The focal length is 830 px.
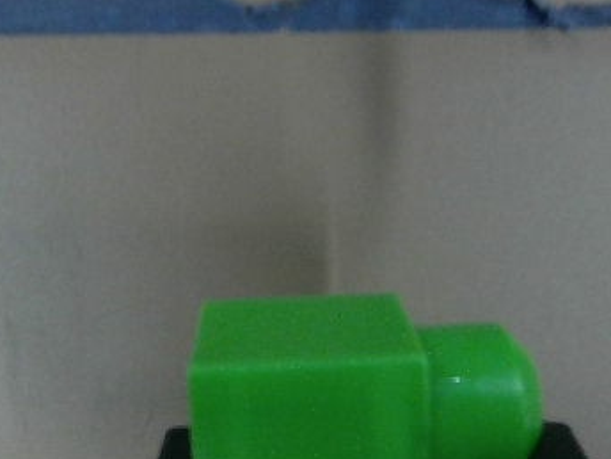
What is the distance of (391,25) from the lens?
0.184 m

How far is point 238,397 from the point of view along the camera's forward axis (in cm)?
12.9

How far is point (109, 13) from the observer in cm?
18.1

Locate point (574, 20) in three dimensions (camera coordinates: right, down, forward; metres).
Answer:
(0.061, -0.047, 0.184)

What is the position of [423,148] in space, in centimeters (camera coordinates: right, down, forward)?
(2.7, -1.9, 19.1)

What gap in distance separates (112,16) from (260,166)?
47 millimetres

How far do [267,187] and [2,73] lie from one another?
0.213 ft

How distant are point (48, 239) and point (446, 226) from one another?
9.4cm

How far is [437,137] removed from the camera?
191 millimetres

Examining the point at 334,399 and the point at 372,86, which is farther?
the point at 372,86

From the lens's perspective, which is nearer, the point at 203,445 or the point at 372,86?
the point at 203,445

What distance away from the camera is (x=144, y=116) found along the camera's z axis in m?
0.187

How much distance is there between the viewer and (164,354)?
20.3 centimetres

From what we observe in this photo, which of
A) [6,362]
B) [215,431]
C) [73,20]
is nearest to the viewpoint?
[215,431]

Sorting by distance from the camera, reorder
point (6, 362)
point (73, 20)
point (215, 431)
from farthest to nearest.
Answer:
1. point (6, 362)
2. point (73, 20)
3. point (215, 431)

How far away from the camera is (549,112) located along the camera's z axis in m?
0.190

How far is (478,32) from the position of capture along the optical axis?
185 millimetres

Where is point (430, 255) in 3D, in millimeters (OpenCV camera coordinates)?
(30, 6, 198)

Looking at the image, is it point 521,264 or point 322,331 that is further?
point 521,264

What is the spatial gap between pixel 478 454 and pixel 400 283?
65 mm

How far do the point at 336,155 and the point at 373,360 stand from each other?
0.071 metres

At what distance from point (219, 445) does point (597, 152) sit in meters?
0.115

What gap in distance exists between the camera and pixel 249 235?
196 millimetres
